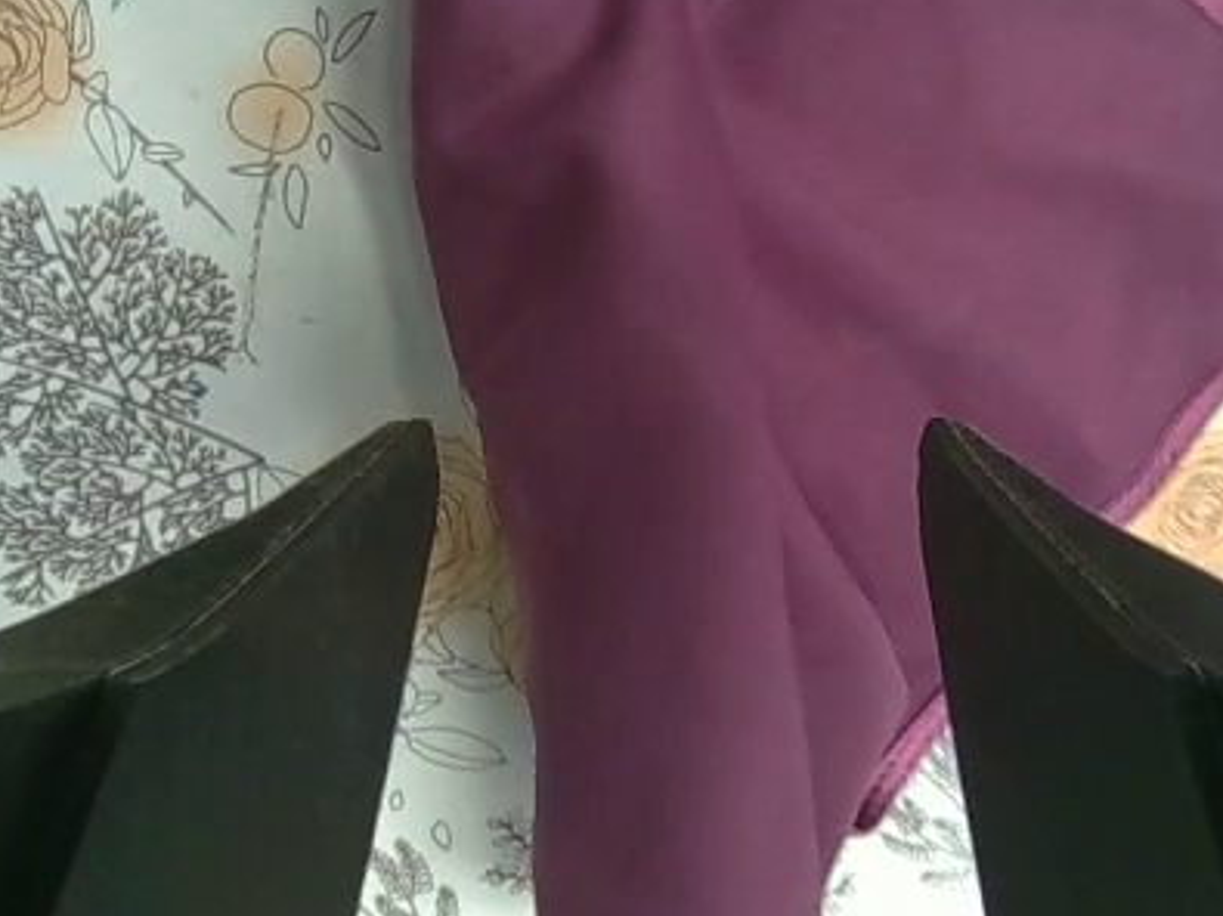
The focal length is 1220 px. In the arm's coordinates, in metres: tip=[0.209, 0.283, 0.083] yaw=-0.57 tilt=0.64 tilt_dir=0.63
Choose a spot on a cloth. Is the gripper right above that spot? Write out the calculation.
Cloth: at (846, 125)
Going straight down, the gripper lands at: (620, 362)
Offset right in the image ≈ 0.049 m
Offset up in the image ≈ 0.028 m
Image right, in the arm's axes = (cos(yaw), sin(yaw)) = (cos(-0.57), sin(-0.57)) = (0.842, -0.540)
Image up, in the arm's axes = (-sin(yaw), cos(yaw)) = (0.540, 0.842)
Move = offset right · image right + offset up · image up = 0.049 · (0.842, -0.540) + 0.028 · (0.540, 0.842) = (0.056, -0.003) m
Goal = tip + move = (0.209, 0.283) + (0.056, -0.003) = (0.265, 0.280) m
Distance to move = √(0.056² + (-0.003)²) = 0.056 m
Lined up (within 0.02 m)? 0.056 ≥ 0.02, so no
